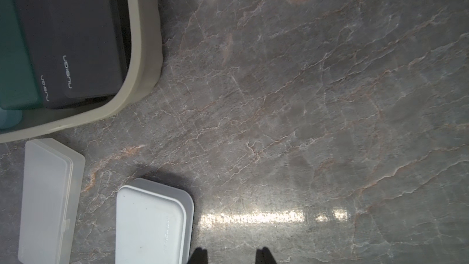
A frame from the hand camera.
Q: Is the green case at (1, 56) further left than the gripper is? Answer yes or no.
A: Yes
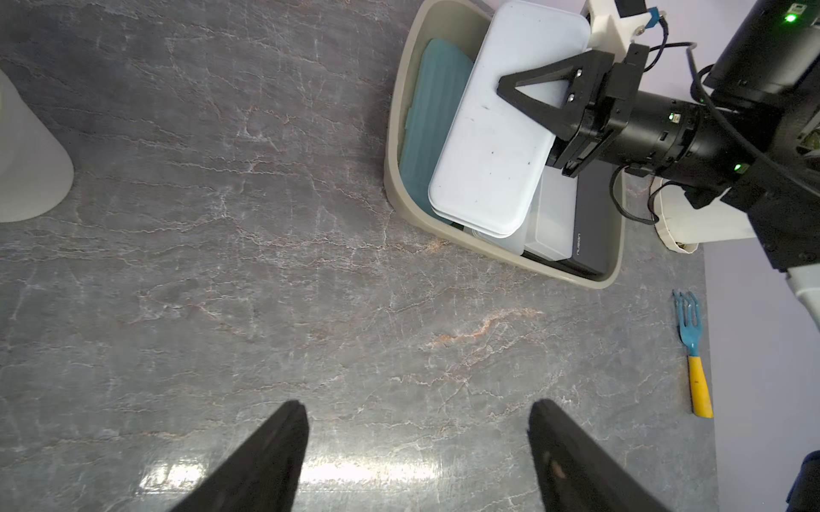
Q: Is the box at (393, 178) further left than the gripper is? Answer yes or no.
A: Yes
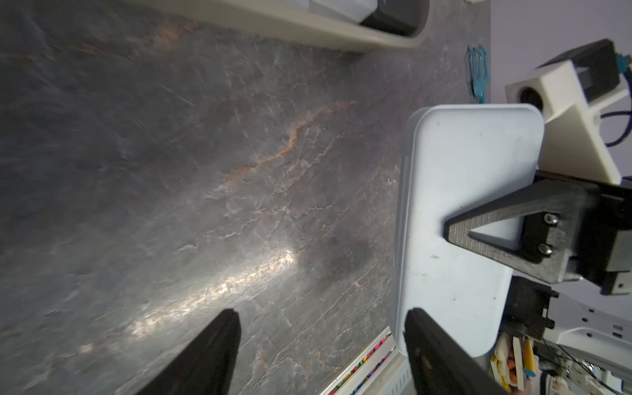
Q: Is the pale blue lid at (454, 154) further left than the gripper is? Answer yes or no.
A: No
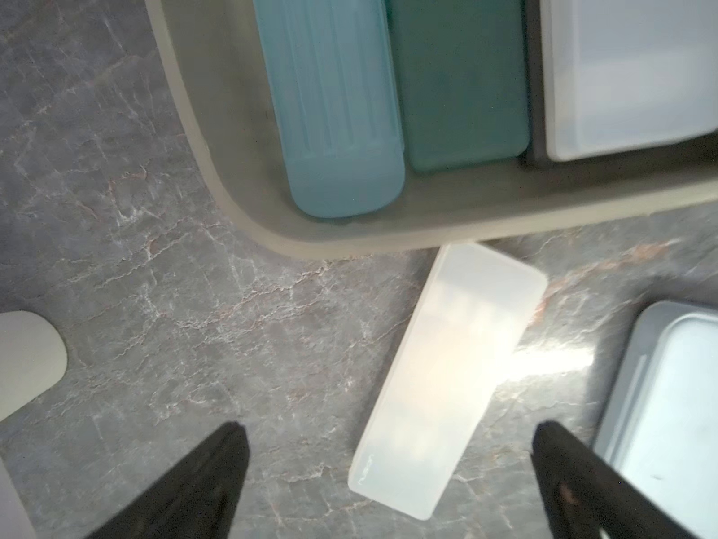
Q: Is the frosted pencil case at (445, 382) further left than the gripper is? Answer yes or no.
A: No
